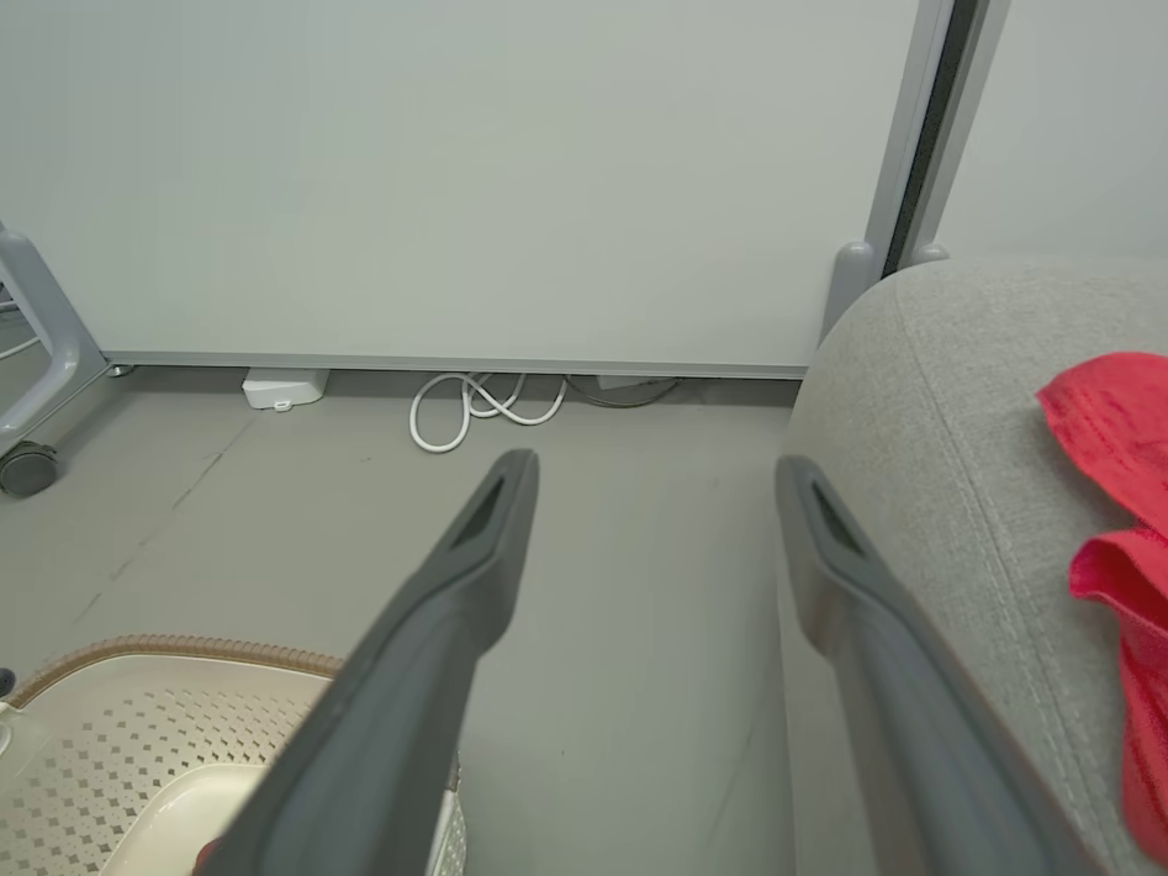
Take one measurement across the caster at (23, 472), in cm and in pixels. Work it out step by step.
Actual size ≈ 6.5 cm
Edges: (2, 489), (52, 449)
Size in the image = sqrt((52 - 2)^2 + (489 - 449)^2) = 64 px
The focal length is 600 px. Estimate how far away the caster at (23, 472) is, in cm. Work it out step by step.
Distance from the camera = focal length * actual size / size in the image = 600 * 6.5 / 64 = 60.9 cm
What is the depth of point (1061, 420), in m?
0.215
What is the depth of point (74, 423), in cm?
75.0
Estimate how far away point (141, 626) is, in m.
0.541
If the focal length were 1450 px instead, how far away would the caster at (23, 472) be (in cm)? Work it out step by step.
Distance from the camera = focal length * actual size / size in the image = 1450 * 6.5 / 64 = 147.3 cm
